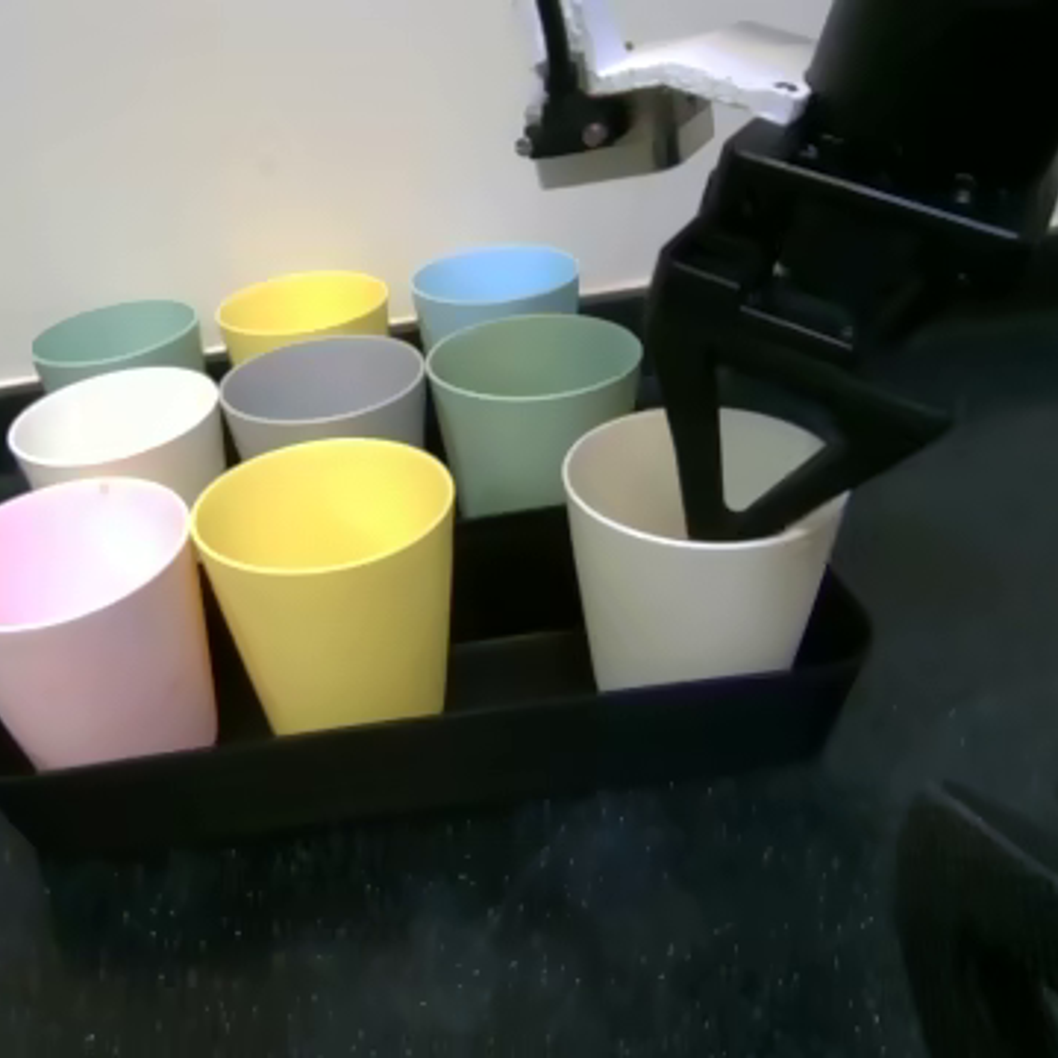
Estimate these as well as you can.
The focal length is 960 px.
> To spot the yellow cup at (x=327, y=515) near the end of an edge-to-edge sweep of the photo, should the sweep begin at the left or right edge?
right
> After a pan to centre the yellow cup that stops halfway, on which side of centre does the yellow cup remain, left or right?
left
